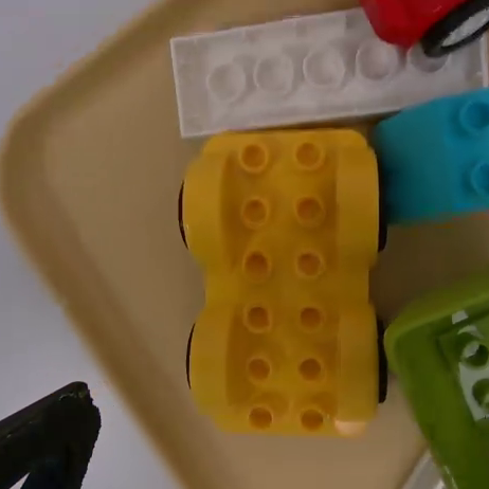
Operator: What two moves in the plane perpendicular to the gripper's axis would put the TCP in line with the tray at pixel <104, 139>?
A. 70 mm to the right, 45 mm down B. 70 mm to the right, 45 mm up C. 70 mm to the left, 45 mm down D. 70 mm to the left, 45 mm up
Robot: D
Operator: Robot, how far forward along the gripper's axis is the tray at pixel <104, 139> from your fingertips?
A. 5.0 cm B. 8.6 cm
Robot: B
